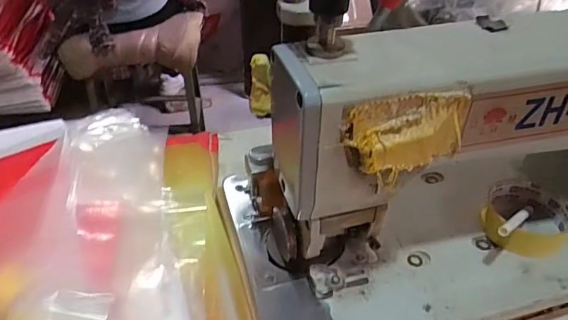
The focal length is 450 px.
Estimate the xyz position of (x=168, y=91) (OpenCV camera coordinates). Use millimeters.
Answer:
(-519, -309, 2043)

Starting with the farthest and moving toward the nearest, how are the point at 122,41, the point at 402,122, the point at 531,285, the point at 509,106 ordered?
the point at 122,41 → the point at 531,285 → the point at 509,106 → the point at 402,122

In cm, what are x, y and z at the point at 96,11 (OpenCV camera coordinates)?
(-54.3, -43.0, 131.7)

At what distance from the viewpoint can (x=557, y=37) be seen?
13.50 inches

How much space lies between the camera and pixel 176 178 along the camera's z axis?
0.544 metres

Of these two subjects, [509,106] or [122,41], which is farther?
[122,41]

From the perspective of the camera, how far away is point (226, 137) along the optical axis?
67.1 centimetres

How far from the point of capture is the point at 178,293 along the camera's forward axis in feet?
1.358

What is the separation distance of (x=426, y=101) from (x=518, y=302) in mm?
215

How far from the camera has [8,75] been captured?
1336 mm

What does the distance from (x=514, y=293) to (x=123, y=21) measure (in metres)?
1.315

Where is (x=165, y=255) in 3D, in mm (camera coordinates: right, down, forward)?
(-116, 93, 442)

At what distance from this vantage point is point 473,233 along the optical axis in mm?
460

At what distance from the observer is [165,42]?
56.42 inches

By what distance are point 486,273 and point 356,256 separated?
0.119m

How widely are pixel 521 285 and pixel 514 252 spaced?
0.037 meters

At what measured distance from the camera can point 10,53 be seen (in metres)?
1.333

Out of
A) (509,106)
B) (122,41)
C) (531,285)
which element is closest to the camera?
(509,106)

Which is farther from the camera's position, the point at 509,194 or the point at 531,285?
the point at 509,194

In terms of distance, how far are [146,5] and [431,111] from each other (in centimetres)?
129.3

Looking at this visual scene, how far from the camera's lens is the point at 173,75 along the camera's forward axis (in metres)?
2.030

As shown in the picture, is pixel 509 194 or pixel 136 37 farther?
pixel 136 37

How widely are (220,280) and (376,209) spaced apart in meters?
0.162
